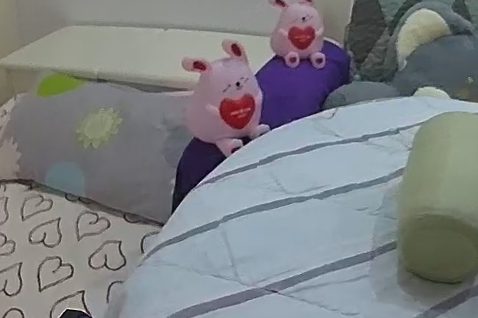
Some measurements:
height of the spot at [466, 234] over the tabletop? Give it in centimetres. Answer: 4.2 centimeters
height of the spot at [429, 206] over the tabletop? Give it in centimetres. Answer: 5.1 centimeters
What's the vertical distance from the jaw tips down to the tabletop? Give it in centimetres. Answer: 10.4 centimeters
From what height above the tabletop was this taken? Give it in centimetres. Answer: 20.9 centimeters
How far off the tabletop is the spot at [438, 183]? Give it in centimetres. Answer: 5.7 centimeters
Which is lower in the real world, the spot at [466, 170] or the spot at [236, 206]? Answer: the spot at [236, 206]
